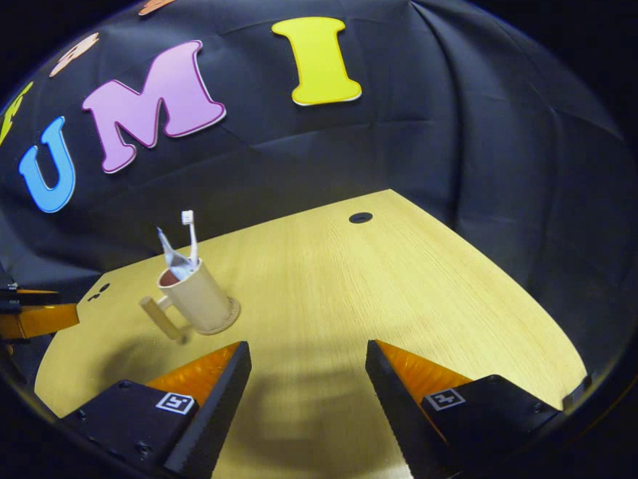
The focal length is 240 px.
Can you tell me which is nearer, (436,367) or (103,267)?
(436,367)

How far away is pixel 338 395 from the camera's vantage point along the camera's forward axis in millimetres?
182

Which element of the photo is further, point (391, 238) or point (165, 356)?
point (391, 238)

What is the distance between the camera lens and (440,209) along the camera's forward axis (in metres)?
0.628

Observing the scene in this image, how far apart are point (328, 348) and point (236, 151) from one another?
491mm

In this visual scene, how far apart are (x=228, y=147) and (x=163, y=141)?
0.167 metres

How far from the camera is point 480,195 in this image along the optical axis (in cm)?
48.4

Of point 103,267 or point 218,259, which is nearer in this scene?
point 218,259

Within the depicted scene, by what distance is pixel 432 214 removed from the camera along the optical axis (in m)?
0.644

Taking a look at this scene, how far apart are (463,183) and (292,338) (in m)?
0.583

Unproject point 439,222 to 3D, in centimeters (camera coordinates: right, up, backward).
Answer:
(23.9, 3.8, -41.5)

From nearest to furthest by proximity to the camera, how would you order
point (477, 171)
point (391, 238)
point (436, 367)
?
point (436, 367)
point (391, 238)
point (477, 171)

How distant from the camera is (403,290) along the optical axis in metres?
0.296

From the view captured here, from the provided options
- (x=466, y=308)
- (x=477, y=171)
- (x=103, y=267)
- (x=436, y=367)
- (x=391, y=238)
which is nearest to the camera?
(x=436, y=367)

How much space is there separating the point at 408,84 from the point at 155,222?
81.5 cm

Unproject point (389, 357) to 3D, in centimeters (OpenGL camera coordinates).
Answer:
(4.3, -7.8, -11.7)

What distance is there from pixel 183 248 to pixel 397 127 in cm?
71.8

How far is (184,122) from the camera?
1.322 feet

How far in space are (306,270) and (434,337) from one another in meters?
0.240

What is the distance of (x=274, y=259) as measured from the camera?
446 mm

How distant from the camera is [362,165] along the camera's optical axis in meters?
0.570

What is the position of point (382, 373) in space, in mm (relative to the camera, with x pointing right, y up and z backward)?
(37, -83, -105)

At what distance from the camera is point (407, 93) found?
1.479 ft
